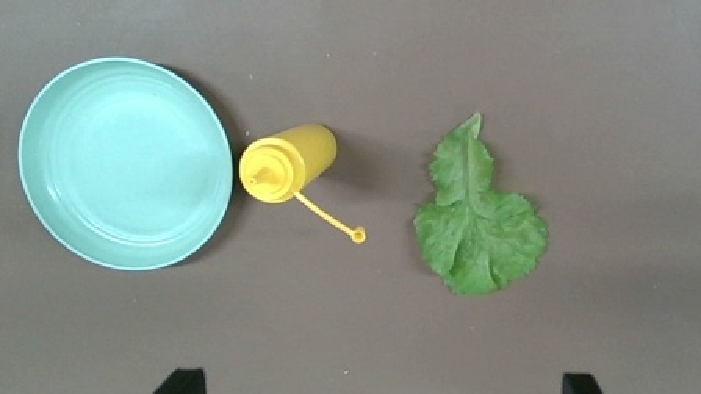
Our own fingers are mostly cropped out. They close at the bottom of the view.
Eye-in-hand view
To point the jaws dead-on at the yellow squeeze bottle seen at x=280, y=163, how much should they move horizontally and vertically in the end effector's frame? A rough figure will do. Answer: left 9 cm / up 3 cm
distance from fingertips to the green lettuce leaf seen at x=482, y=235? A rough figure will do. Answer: 41 cm
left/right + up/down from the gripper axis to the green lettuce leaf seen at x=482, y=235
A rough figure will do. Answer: right 6 cm / down 5 cm
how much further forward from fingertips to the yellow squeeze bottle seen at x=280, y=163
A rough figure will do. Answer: 26 cm
